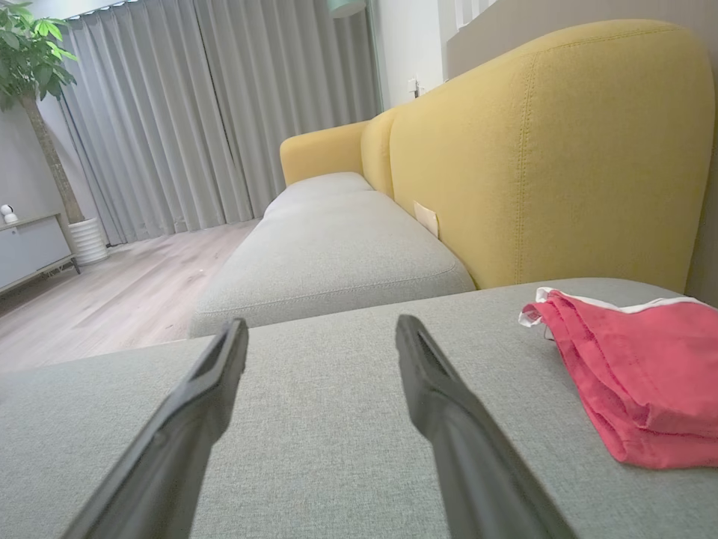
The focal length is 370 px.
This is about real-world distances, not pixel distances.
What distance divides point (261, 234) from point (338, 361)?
839 mm

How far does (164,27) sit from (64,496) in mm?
4050

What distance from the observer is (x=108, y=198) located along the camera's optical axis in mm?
3552

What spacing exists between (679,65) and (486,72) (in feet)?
0.84

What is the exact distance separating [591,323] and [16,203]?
145.50 inches

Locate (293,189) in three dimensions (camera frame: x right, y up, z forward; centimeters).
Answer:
(-42.0, 50.9, 235.7)

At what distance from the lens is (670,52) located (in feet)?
1.77

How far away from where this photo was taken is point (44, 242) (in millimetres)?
2375

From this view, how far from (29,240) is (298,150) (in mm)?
1993

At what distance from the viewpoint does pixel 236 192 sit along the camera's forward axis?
3696 millimetres

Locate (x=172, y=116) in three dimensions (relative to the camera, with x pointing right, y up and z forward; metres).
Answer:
(-1.762, 1.450, 3.405)

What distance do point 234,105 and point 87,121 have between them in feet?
4.69

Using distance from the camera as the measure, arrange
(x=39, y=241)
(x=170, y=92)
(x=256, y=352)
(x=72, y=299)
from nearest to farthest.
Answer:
(x=256, y=352) < (x=72, y=299) < (x=39, y=241) < (x=170, y=92)

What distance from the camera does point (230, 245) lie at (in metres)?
2.73

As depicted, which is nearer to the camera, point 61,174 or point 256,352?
point 256,352

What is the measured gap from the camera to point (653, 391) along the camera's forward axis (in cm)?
23.4

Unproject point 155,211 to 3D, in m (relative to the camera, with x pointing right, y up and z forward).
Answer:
(-2.100, 0.607, 3.654)

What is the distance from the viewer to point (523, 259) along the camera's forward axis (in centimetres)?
62.1

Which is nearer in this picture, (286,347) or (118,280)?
(286,347)

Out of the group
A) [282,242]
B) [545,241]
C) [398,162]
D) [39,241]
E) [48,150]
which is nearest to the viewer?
[545,241]

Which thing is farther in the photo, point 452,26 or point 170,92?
point 170,92

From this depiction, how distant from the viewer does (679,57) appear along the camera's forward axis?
0.54 m

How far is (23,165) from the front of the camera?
2.71 metres
